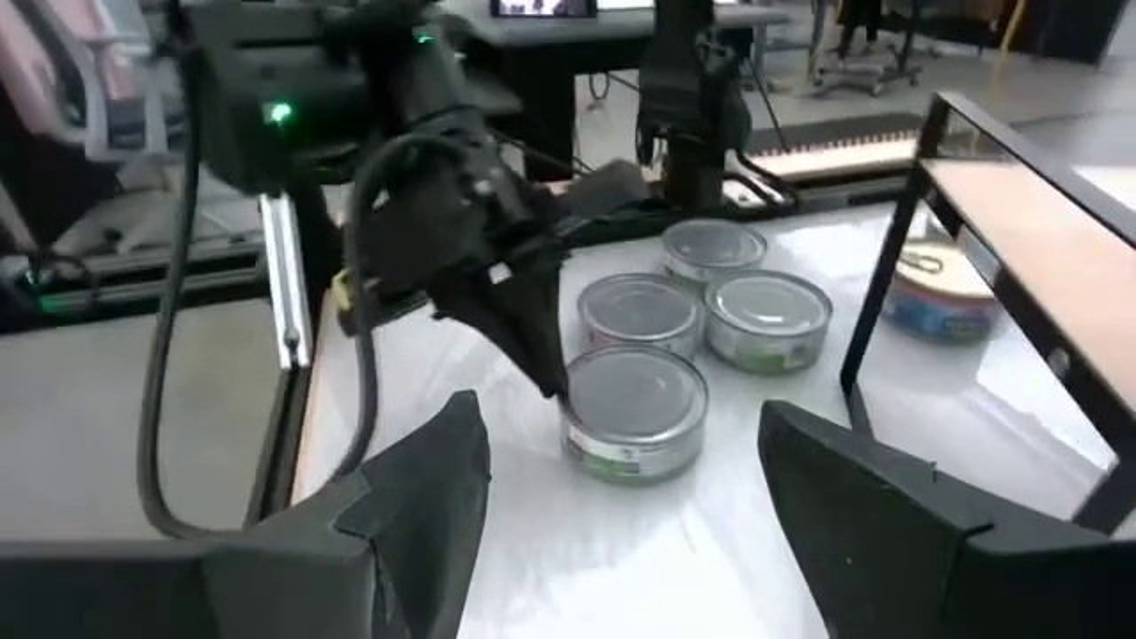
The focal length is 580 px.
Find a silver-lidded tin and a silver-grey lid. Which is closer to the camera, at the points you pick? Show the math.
Silver-lidded tin: at (636, 402), depth ~ 33.2 cm
Silver-grey lid: at (707, 242), depth ~ 48.8 cm
Depths: 33.2 < 48.8
Closer to the camera: silver-lidded tin
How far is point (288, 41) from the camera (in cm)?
23.9
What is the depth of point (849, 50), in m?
4.60
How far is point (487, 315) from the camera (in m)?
0.30
